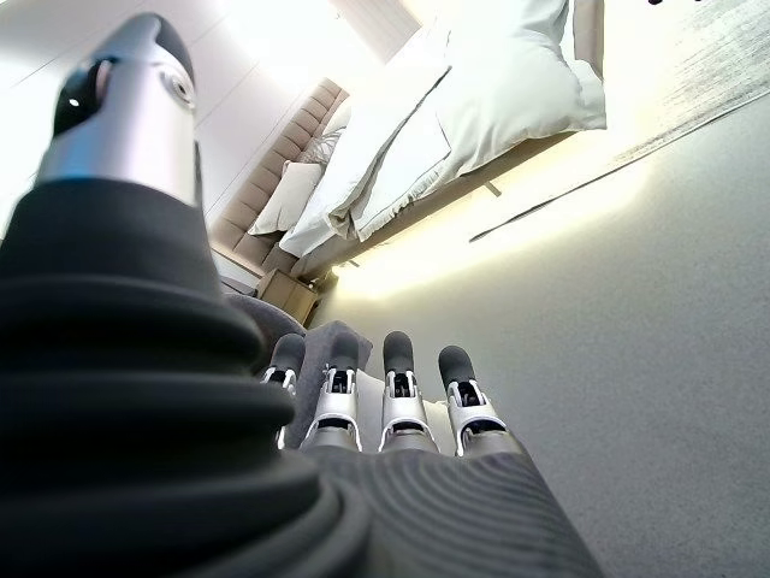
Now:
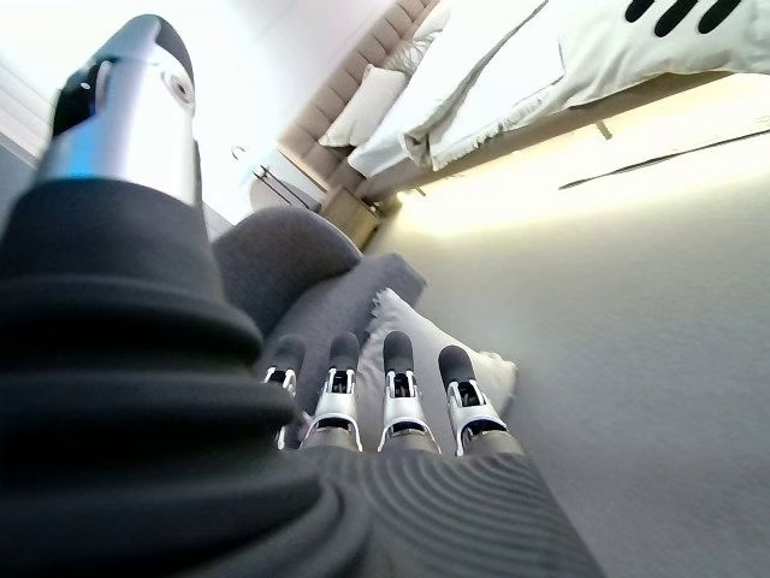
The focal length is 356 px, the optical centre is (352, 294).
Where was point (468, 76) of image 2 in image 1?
[374, 160]
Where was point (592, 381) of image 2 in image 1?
[536, 403]
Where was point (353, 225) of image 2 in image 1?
[292, 304]
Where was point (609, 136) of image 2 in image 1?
[499, 193]
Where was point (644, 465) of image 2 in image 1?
[600, 472]
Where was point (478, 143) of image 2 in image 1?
[394, 214]
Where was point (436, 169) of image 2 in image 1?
[362, 240]
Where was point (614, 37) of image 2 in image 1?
[482, 118]
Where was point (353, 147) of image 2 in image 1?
[282, 232]
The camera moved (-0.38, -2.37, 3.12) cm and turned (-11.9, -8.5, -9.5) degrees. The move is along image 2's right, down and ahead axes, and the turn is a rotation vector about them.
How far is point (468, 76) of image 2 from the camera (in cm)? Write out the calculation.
Match in image 1: (374, 160)
Lens distortion: small
With the camera's turn undone = (374, 160) rotated by (11.9, 8.5, 9.5) degrees = (465, 73)
Parallax in x = 465 − 468 = -3 px, too small to triangulate
Depth ≈ 128.8 cm
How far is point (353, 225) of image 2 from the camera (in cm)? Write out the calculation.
Match in image 1: (292, 304)
Lens distortion: small
With the camera's turn undone = (292, 304) rotated by (11.9, 8.5, 9.5) degrees = (350, 224)
Parallax in x = 350 − 353 = -3 px, too small to triangulate
Depth ≈ 227.7 cm
